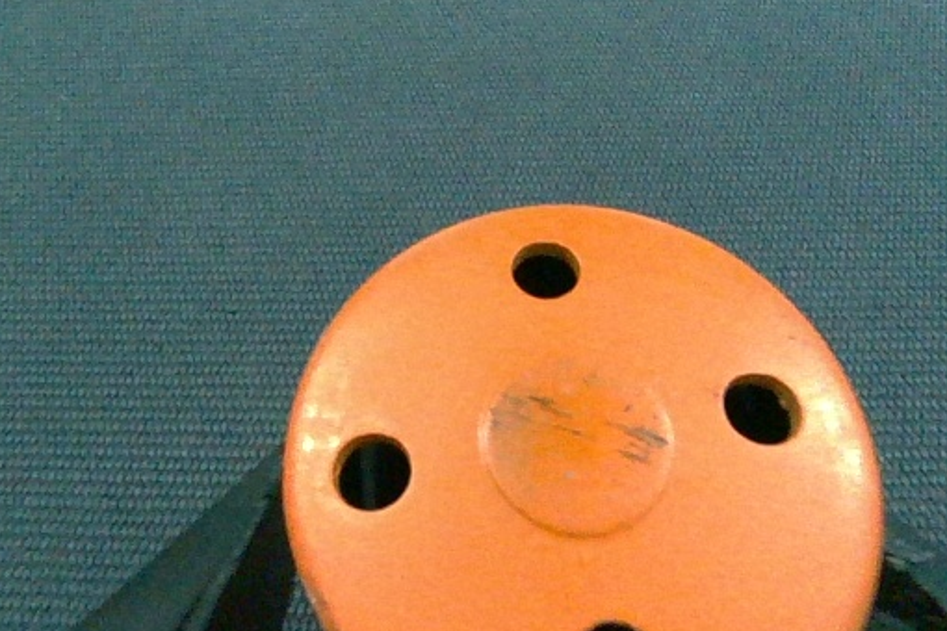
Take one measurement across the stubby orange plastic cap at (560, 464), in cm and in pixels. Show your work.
Physical size: about 5.5 cm
Edges: (286, 464), (877, 464)
Apparent size = 877 - 286 = 591 px
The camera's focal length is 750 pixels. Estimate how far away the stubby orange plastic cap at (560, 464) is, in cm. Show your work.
Distance = focal length * physical size / apparent size = 750 * 5.5 / 591 = 7.0 cm
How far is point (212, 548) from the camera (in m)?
0.072
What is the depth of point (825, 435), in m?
0.069
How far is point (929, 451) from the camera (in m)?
0.134
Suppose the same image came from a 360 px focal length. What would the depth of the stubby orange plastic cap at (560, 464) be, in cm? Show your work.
Distance = focal length * physical size / apparent size = 360 * 5.5 / 591 = 3.4 cm
